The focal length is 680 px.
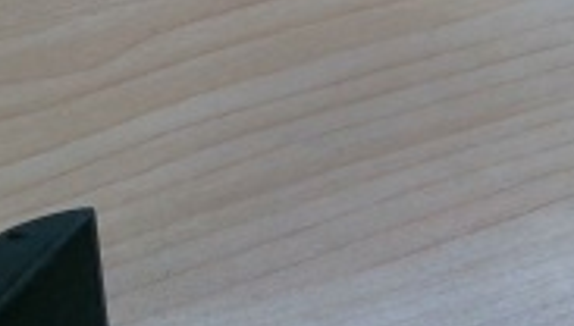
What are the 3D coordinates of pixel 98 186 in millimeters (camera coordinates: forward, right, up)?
(149, -40, -5)

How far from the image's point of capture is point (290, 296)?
131mm

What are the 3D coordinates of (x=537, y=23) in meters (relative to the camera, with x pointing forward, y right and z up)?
(0.159, 0.060, 0.033)

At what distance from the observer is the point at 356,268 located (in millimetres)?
132

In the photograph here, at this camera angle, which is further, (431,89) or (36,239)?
(431,89)

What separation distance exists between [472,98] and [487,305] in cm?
4.8

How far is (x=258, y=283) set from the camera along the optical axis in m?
0.133

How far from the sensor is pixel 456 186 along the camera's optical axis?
139 millimetres

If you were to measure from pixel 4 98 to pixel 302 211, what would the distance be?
0.078m

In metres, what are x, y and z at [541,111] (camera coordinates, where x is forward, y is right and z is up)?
(0.146, 0.056, 0.011)

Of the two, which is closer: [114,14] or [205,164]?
[205,164]

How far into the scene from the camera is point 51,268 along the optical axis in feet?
0.263

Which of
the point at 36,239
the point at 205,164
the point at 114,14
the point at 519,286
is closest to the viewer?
the point at 36,239

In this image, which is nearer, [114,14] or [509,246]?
[509,246]

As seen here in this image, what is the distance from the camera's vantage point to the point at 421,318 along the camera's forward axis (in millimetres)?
125

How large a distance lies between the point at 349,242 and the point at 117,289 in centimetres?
4.7

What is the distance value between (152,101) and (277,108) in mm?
29

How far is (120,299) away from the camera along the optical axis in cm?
13.5

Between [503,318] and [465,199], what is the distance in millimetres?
26

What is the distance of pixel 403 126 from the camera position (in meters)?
0.148

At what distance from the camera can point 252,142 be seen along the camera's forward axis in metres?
0.150

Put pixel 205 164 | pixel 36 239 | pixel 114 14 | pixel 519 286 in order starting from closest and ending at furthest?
pixel 36 239
pixel 519 286
pixel 205 164
pixel 114 14

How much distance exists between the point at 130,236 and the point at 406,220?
2.23 inches
